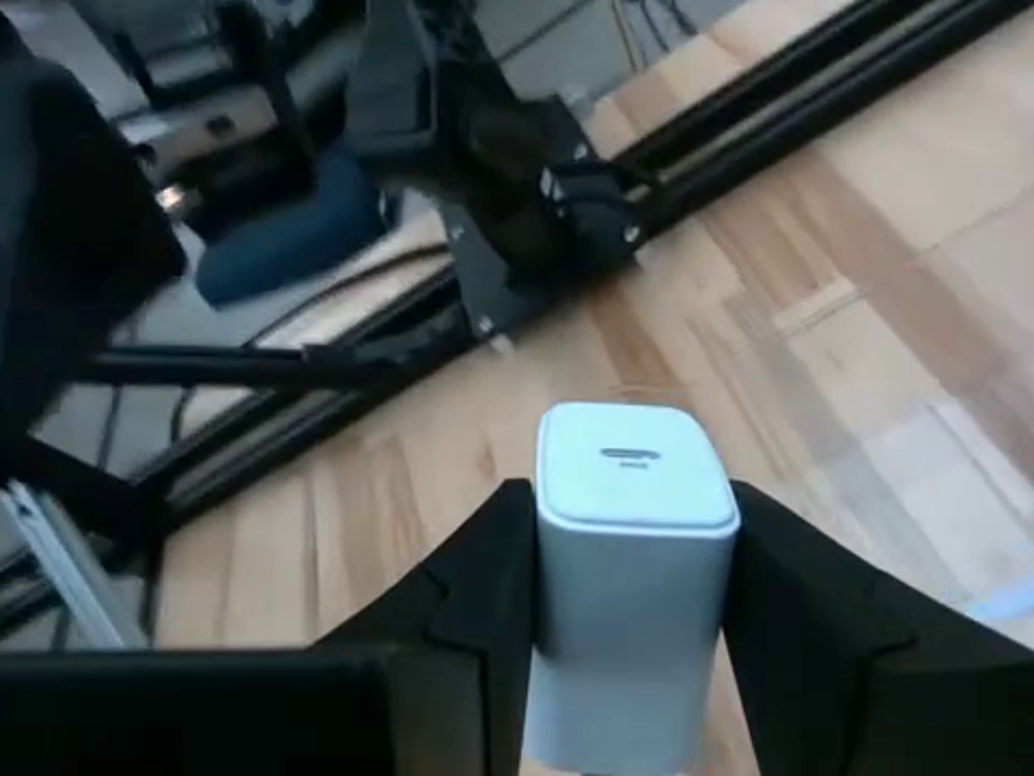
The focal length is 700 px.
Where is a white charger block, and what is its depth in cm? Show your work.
Pixel: (638, 518)
Endpoints: (539, 586), (722, 594)
Span in the image = √((722 − 539)² + (594 − 586)²) = 183 px
True span ≈ 2.3 cm
Depth = focal length × true span / span in the image = 700 × 2.3 / 183 = 8.8 cm
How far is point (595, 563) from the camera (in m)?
0.085
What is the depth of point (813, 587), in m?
0.072
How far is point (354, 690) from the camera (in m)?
0.036
